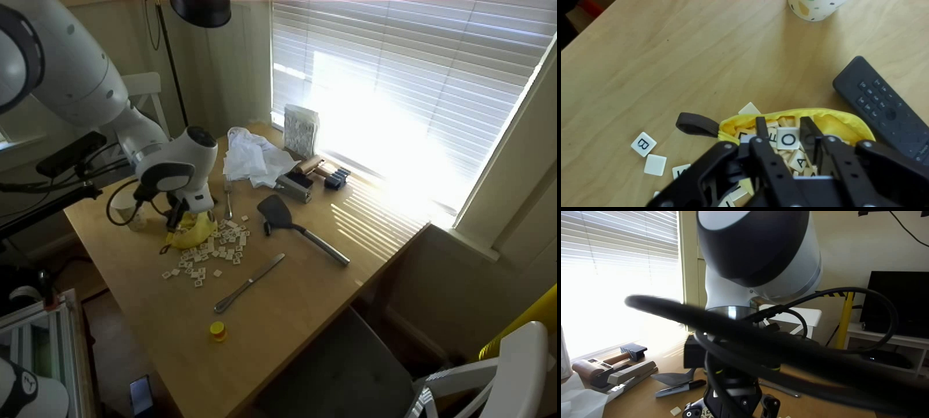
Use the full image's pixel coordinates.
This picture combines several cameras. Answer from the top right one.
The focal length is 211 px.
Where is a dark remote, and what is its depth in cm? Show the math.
Location: (880, 106)
Edges: (873, 129), (903, 100)
Apparent span = √((903 − 873)² + (129 − 100)²) = 42 px
True span ≈ 4.5 cm
Distance = focal length × true span / apparent span = 211 × 4.5 / 42 = 22.6 cm
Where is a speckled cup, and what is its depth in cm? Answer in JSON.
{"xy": [815, 8], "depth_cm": 21.0}
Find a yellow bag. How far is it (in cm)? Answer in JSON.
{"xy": [844, 120], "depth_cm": 20.9}
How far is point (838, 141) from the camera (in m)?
0.13
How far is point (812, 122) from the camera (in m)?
0.15
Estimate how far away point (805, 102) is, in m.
0.23
